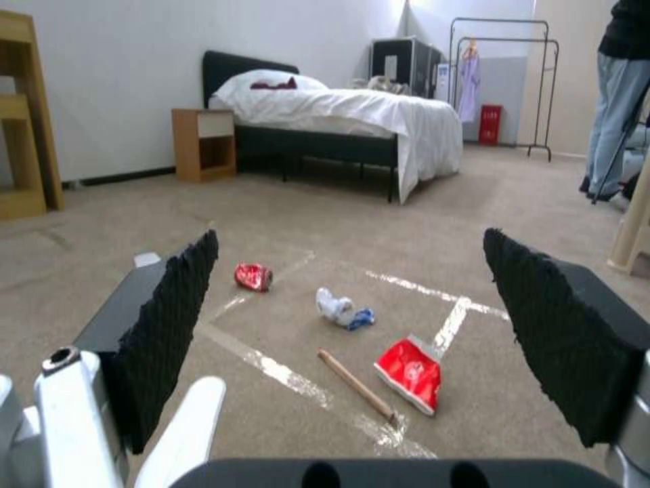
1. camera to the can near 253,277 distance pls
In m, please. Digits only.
1.180
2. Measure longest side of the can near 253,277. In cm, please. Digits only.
14.1
